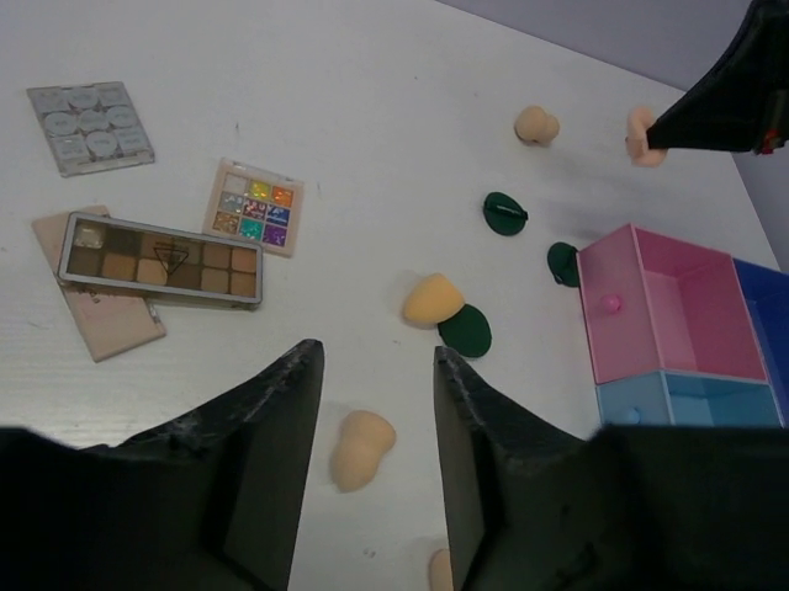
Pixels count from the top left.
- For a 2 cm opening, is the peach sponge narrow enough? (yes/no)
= no
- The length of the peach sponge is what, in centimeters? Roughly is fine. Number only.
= 6
